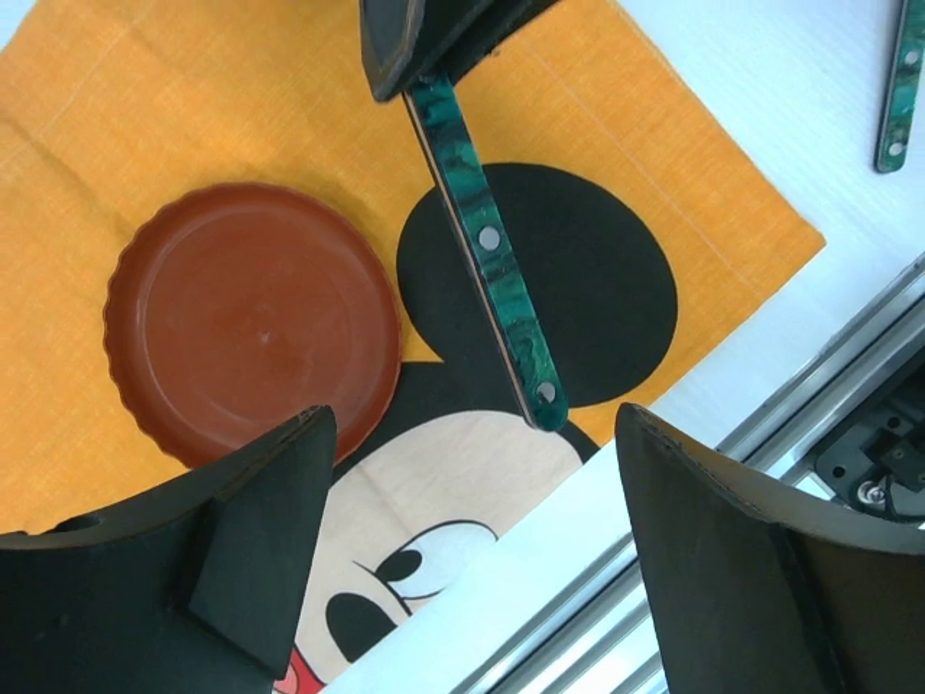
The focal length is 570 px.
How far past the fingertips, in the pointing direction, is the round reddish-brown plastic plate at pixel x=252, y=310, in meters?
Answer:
0.150m in the pointing direction.
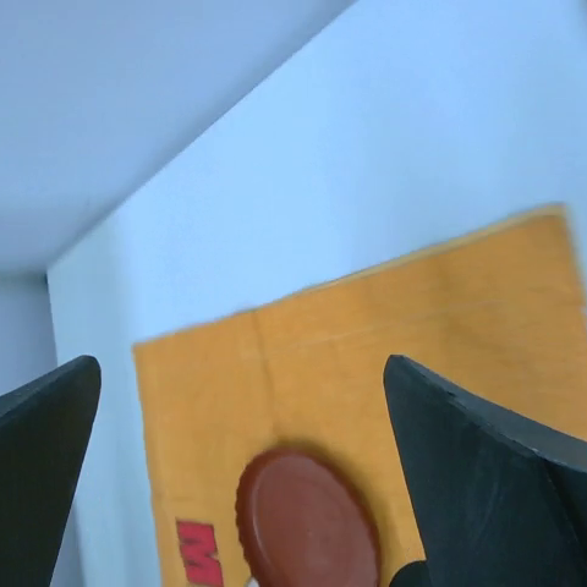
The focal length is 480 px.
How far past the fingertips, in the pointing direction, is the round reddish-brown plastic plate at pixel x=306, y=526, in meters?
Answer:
0.047m in the pointing direction.
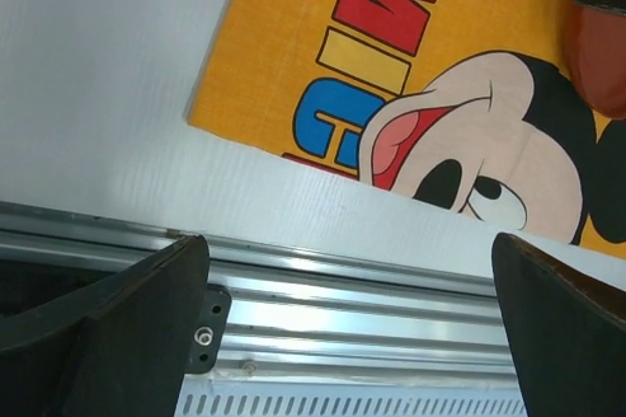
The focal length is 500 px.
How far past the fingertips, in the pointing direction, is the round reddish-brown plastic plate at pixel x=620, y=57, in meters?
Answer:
0.296m in the pointing direction.
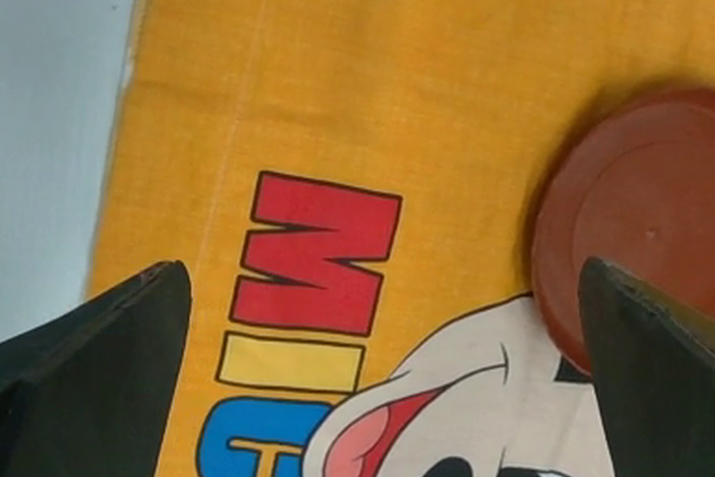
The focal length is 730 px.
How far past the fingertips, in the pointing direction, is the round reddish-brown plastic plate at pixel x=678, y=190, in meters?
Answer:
0.183m in the pointing direction.
